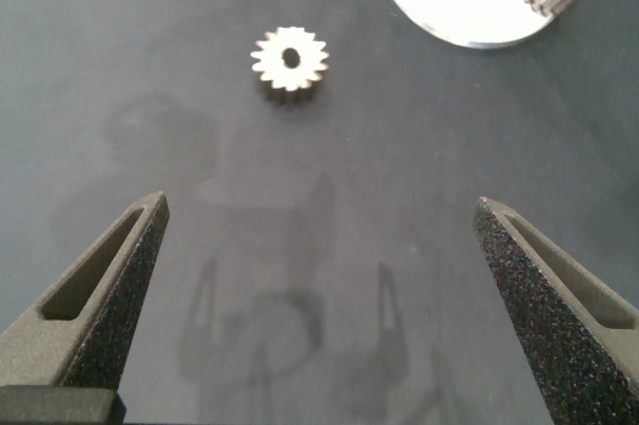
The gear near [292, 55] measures 4 centimetres across.
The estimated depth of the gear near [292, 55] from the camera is 24 centimetres.
